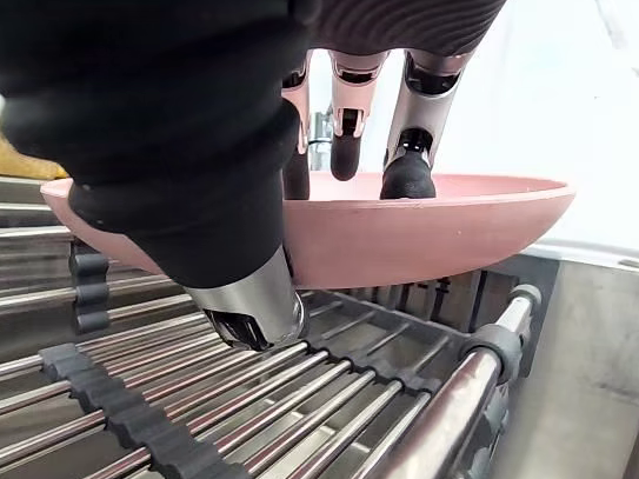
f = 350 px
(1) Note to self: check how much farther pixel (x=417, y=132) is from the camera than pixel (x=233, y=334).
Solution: 2.3 inches.
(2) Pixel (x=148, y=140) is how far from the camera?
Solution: 1.8 inches.
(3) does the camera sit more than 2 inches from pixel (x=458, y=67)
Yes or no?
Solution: Yes.
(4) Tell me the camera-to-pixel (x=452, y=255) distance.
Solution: 3.6 inches.
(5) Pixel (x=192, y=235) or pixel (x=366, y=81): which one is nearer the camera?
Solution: Pixel (x=192, y=235).
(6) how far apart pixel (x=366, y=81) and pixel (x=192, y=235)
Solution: 4.3 inches.
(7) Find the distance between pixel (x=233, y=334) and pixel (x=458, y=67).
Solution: 4.0 inches.
